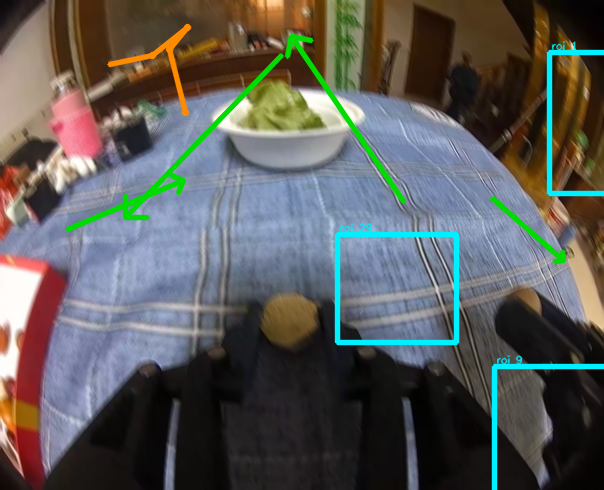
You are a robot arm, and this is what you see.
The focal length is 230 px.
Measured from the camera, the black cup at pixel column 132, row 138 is 9 in away.
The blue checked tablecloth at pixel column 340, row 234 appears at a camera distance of 6 in.
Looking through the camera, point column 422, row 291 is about 5 in away.
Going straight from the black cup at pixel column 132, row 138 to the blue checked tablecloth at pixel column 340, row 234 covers 12 in.
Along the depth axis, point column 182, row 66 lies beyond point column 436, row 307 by 22 in.
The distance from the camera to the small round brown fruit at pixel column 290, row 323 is 4 in.
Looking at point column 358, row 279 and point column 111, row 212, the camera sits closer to point column 358, row 279.
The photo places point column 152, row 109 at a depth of 13 in.
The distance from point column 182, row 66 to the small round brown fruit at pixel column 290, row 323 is 43 in.
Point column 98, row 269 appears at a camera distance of 5 in.
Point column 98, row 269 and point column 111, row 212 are 3 in apart.
